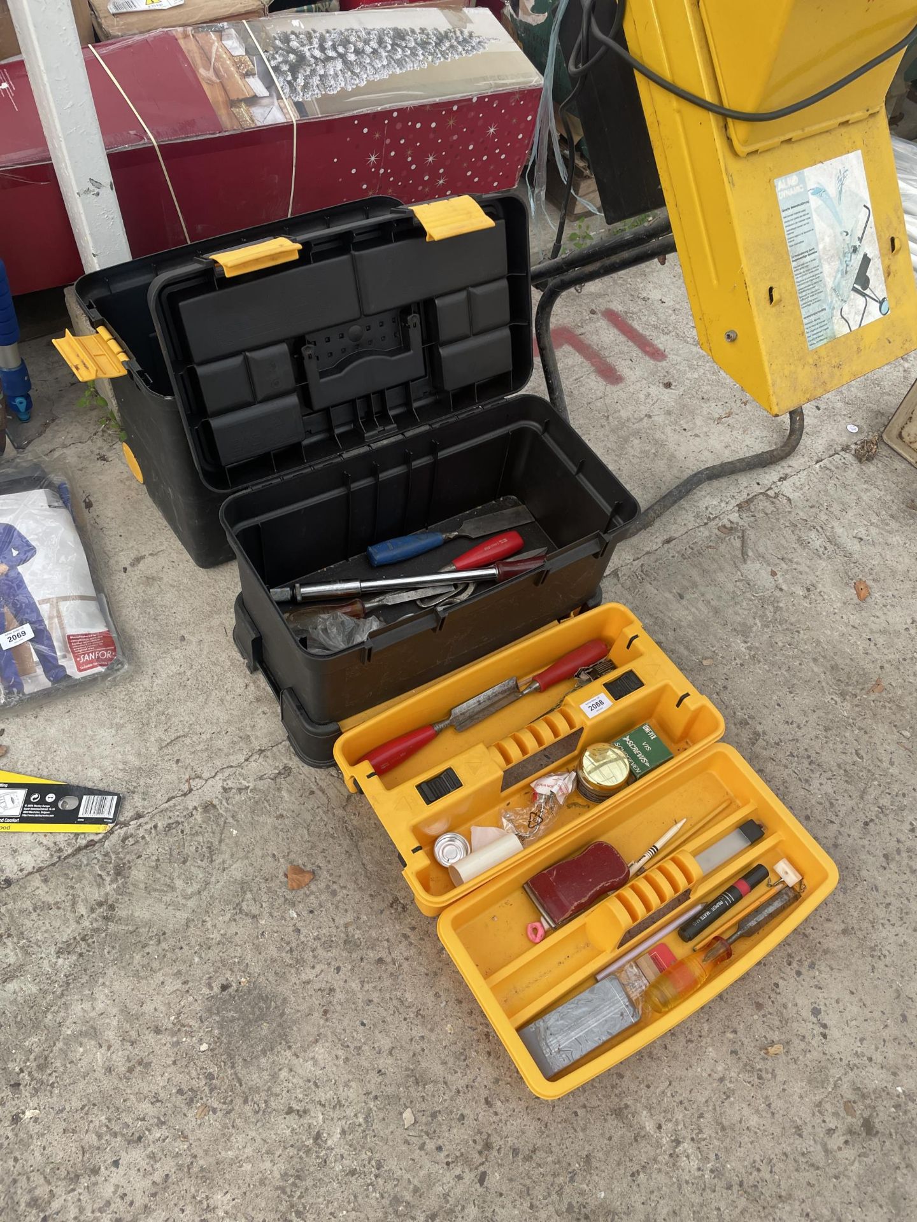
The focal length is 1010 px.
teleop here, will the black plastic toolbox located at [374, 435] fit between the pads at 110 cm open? Yes
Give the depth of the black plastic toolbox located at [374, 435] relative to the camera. 109.8 cm
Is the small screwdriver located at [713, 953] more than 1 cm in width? Yes
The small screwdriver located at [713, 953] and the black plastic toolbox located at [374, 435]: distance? 63.8 cm
